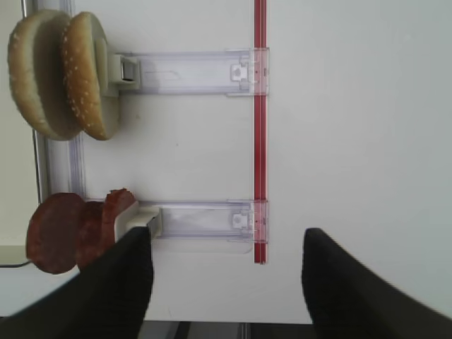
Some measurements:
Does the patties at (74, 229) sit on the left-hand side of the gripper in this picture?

yes

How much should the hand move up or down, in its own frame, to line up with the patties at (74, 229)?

73 mm down.

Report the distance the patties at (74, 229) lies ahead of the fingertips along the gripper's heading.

128 mm forward.

